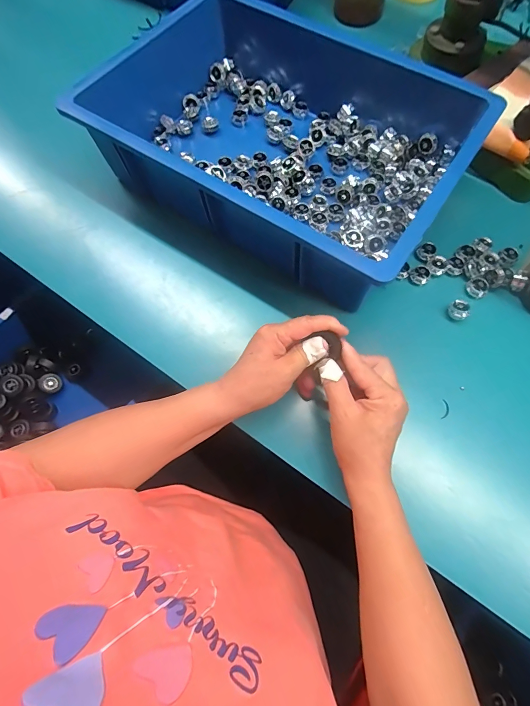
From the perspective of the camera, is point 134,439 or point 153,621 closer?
point 153,621

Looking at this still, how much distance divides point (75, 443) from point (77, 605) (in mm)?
165

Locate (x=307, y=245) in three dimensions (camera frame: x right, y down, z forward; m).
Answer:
(0.043, -0.107, 0.349)

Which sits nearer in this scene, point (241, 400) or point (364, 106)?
point (241, 400)

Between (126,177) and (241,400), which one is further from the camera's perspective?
(126,177)

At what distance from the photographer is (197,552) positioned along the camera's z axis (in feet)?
0.980

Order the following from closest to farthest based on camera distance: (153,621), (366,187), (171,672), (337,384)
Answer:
(171,672) < (153,621) < (337,384) < (366,187)

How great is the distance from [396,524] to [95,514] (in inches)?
9.22

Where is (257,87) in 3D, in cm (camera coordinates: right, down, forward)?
(-0.9, -42.6, 56.3)

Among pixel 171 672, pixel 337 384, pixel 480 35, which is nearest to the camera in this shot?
pixel 171 672

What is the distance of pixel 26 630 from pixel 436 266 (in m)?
0.493

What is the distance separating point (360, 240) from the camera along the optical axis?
42.1 centimetres

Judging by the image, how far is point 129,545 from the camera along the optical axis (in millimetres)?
241

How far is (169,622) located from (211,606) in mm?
34

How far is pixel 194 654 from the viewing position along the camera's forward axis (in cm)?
19.9

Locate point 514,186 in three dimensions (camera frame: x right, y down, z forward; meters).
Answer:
(0.363, -0.241, 0.492)

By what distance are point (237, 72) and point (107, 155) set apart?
0.286 m

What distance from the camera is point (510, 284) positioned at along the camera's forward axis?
433mm

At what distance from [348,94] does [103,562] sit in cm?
62.8

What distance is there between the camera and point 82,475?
0.322m

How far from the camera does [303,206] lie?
47.1 cm

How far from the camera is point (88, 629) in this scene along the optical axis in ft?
0.603

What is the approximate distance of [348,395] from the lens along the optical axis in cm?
32.3
